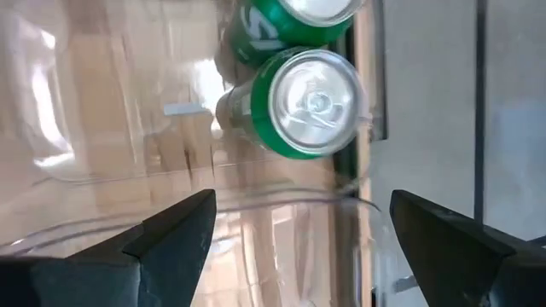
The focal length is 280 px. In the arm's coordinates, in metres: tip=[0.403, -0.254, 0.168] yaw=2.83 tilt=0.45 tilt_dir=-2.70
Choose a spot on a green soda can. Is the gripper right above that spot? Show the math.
Green soda can: pixel (293, 110)
Going straight down, the gripper lands at: (233, 166)
Offset right in the image ≈ 0.007 m
Offset up in the image ≈ 0.039 m
Image right, in the arm's axes = (cos(yaw), sin(yaw)) = (cos(2.83), sin(2.83)) = (-0.952, 0.307)
Image up, in the arm's axes = (-sin(yaw), cos(yaw)) = (-0.307, -0.952)
Move = offset right · image right + offset up · image up = 0.007 · (-0.952, 0.307) + 0.039 · (-0.307, -0.952) = (-0.019, -0.035) m
Goal = tip + move = (0.403, -0.254) + (-0.019, -0.035) = (0.384, -0.289) m
Length of the move = √((-0.019)² + (-0.035)²) = 0.040 m
Lined up (within 0.02 m)? 0.040 ≥ 0.02, so no
